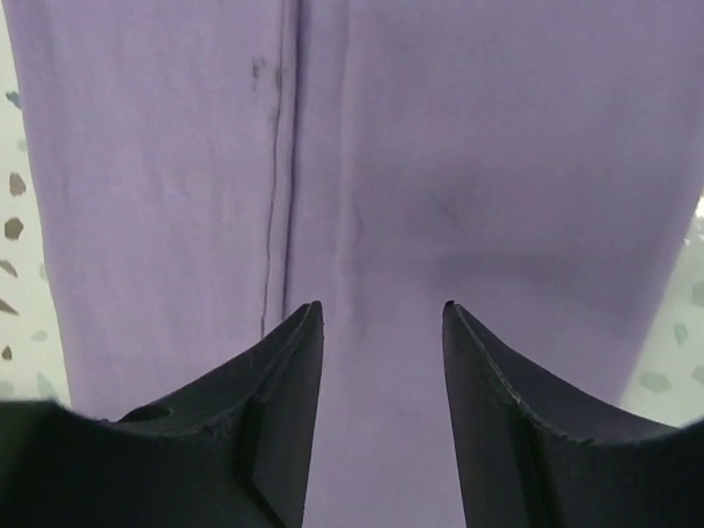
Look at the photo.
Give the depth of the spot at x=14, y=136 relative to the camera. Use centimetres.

around 22.2 cm

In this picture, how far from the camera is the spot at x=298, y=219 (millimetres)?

around 197 mm

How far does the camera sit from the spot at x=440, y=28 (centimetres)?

around 15.4 cm

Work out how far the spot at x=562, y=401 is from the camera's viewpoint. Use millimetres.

around 79 mm

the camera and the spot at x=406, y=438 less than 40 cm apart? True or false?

true

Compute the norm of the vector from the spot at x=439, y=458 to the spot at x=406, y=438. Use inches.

around 0.6 in

